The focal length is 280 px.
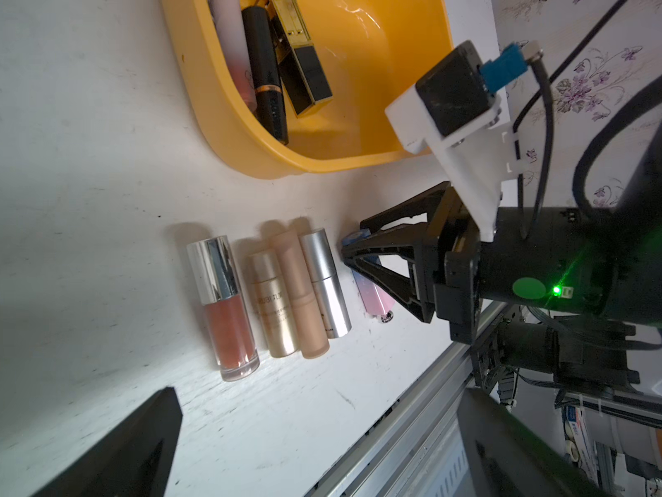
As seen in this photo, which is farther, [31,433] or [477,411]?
[31,433]

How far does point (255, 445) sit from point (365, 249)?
141mm

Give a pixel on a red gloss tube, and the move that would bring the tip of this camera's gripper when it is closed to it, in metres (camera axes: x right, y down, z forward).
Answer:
[227,309], offset (-0.057, -0.018, 0.058)

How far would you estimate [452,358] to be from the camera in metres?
0.351

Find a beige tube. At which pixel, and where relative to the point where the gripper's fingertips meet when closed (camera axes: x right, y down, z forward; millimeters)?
[301,297], offset (-19, -18, 92)

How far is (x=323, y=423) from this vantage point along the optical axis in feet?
0.700

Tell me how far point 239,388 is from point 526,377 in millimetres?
501

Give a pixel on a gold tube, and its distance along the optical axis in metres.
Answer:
(272, 309), 0.176 metres

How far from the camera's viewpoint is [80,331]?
0.127 meters

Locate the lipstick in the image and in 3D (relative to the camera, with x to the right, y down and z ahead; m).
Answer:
[373,297], at (0.035, 0.038, 0.234)

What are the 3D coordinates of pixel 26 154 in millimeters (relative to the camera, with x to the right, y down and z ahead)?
(-132, -38, 119)

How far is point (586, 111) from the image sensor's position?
1.812ft

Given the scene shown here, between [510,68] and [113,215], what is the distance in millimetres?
200

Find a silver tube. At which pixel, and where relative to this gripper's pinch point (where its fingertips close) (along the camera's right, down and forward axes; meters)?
(326, 284), offset (-0.003, -0.025, 0.104)

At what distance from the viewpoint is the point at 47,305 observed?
0.120 meters

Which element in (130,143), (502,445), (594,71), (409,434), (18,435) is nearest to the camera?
(502,445)

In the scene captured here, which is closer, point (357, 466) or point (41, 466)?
point (41, 466)

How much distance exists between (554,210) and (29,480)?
276 millimetres

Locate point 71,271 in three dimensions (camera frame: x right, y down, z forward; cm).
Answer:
(-11.8, 1.0, 12.6)

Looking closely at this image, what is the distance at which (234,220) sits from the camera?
0.584ft

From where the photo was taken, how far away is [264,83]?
0.177 metres

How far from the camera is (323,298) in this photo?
0.653ft
